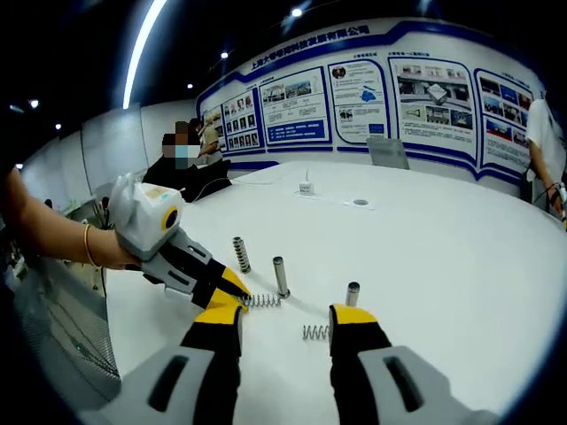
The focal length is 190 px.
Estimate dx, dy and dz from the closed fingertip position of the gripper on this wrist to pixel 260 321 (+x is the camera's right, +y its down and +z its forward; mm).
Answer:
(-35, 57, 64)

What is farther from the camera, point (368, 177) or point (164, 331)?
point (368, 177)

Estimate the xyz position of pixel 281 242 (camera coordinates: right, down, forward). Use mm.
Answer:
(-10, 43, 344)

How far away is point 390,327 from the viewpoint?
154mm

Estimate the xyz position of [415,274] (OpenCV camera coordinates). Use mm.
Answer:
(186, 81, 214)

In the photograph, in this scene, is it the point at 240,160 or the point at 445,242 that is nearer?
the point at 445,242

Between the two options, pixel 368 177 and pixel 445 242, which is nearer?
pixel 445 242

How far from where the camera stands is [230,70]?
2665 mm

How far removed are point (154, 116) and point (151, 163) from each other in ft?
3.982

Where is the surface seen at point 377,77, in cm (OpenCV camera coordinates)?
(100.7, -156.7, 143.0)

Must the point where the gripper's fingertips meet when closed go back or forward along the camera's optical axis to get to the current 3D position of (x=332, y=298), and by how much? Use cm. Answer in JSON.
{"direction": "forward", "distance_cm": 8.4}

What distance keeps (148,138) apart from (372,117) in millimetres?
4647

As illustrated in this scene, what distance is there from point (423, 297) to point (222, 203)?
595 mm

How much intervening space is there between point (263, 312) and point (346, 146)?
2.309 m

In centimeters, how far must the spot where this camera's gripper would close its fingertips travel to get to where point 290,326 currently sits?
7.9

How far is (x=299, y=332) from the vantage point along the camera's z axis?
0.565 ft

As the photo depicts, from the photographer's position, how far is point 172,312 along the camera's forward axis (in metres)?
0.197

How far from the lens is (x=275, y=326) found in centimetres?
18.3

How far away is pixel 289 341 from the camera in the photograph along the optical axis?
163mm

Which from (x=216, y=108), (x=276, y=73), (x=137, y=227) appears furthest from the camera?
(x=216, y=108)

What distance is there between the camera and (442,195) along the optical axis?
0.470 meters

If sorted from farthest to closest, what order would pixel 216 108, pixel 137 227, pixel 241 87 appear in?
pixel 216 108
pixel 241 87
pixel 137 227

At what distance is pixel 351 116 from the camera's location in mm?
1890

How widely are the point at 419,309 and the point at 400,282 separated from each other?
2.10 inches

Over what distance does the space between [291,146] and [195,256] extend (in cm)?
273.5

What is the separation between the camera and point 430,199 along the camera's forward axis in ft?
1.470

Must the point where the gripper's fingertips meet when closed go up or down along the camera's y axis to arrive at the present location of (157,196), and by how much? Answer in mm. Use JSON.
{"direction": "up", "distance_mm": 84}
